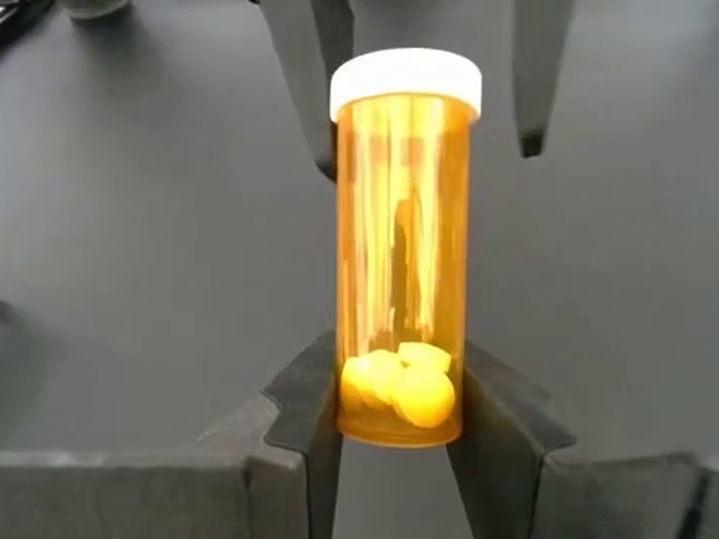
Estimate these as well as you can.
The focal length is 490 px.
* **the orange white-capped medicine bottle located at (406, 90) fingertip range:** 58 mm.
